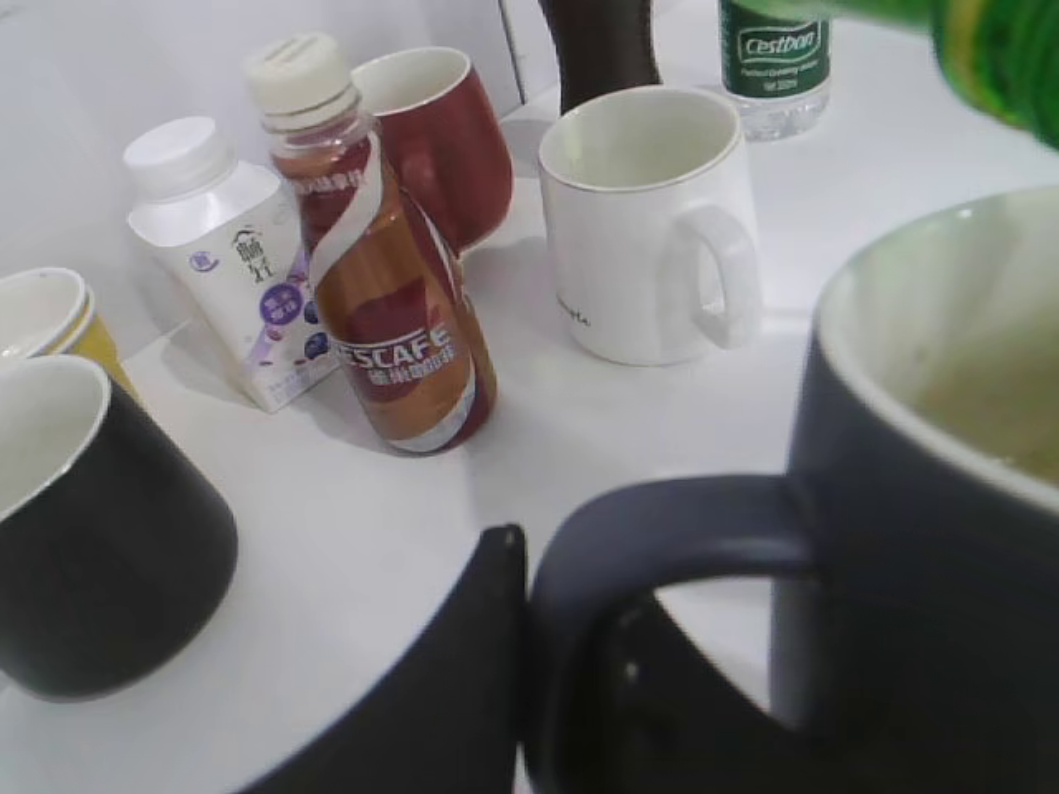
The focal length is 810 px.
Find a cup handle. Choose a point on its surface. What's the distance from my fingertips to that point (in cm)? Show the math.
Where the fingertips would meet: at (544, 583), depth ≈ 12.0 cm
Cup handle: at (715, 230), depth ≈ 29.6 cm
Forward = object depth - fingertip depth = 29.6 - 12.0 = 17.6 cm
Right of the fingertips ≈ 6.5 cm
Down from the fingertips ≈ -8.2 cm
Total distance = √(forward² + right² + down²) = √(17.6² + 6.5² + (-8.2)²) = 20.5 cm
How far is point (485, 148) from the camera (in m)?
0.431
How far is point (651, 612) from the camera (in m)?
0.093
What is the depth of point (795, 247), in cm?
38.8
